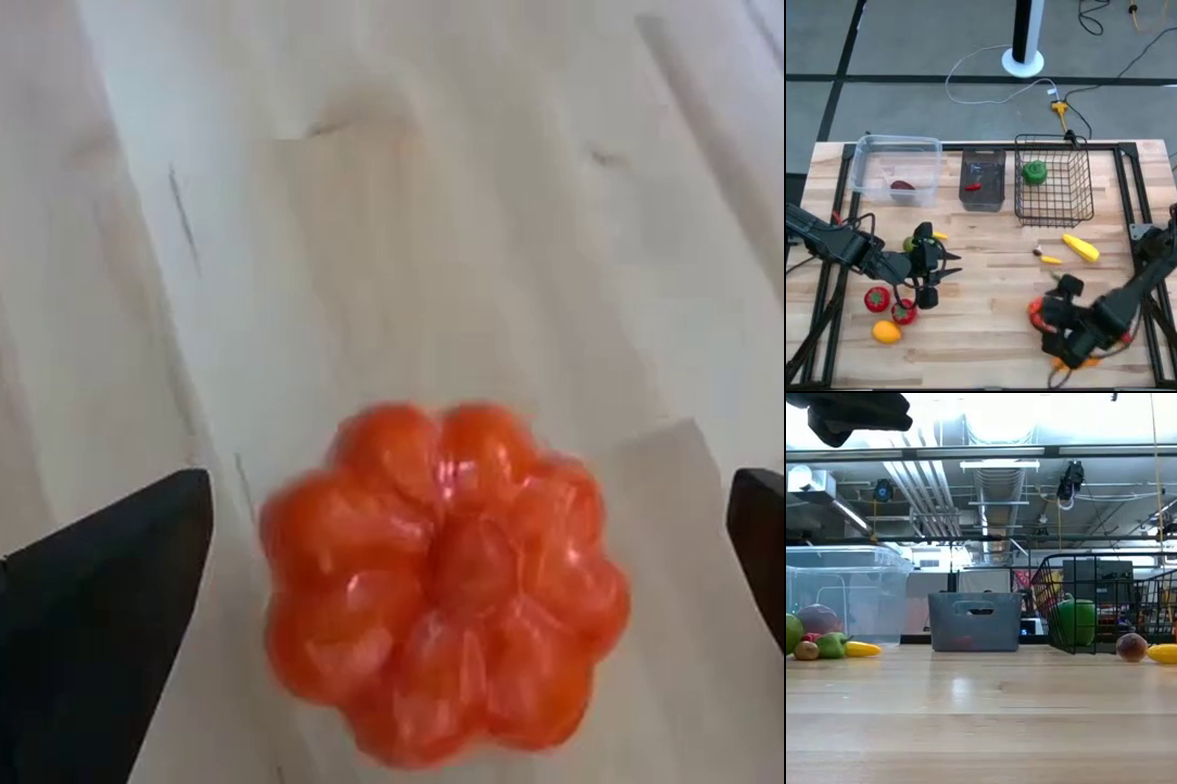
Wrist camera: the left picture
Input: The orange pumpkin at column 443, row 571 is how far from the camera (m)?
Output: around 0.136m
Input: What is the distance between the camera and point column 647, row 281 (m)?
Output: around 0.218m
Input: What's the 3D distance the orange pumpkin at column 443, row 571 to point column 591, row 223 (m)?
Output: around 0.134m
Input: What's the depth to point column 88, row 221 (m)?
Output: around 0.213m
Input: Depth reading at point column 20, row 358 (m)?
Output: around 0.201m
